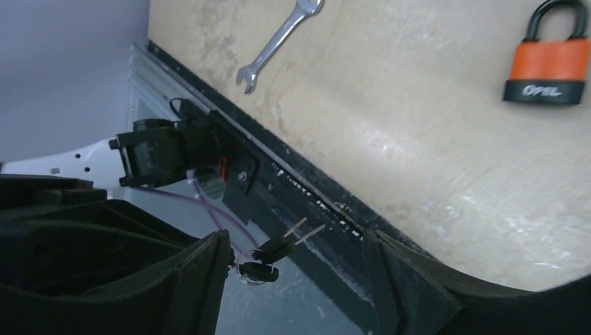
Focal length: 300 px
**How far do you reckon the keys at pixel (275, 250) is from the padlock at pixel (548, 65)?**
22.7 centimetres.

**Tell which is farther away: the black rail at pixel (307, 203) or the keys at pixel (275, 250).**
The black rail.

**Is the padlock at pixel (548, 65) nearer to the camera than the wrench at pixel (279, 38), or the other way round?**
The padlock.

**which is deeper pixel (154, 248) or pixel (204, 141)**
Pixel (204, 141).

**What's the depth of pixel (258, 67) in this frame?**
40.0 centimetres.

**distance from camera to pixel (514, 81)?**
22.1 centimetres.

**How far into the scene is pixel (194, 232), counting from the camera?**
59.9 centimetres.

